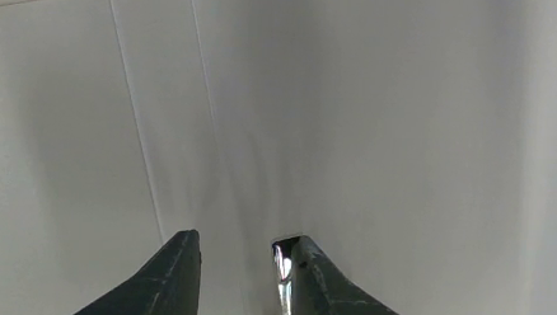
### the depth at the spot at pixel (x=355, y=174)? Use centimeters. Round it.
17 centimeters

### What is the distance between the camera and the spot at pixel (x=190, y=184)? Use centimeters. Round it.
16 centimeters

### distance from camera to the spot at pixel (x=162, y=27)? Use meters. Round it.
0.14 meters

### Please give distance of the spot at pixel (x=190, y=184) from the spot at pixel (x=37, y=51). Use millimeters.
53 millimeters

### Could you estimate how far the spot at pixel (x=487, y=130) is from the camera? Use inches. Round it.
7 inches

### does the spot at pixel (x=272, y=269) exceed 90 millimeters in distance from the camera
yes

